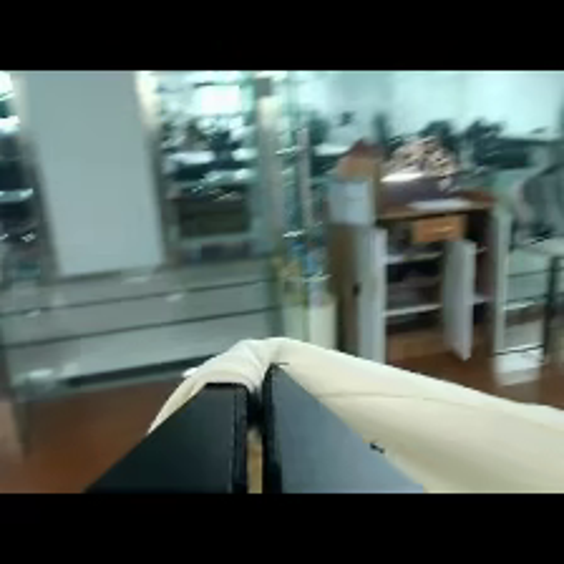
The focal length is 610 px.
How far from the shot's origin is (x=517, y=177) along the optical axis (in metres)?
2.947

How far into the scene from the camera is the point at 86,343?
2.795 m

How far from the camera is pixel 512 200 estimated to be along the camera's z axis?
9.701ft

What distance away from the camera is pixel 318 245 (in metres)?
2.664

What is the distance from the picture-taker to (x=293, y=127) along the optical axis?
262.2cm
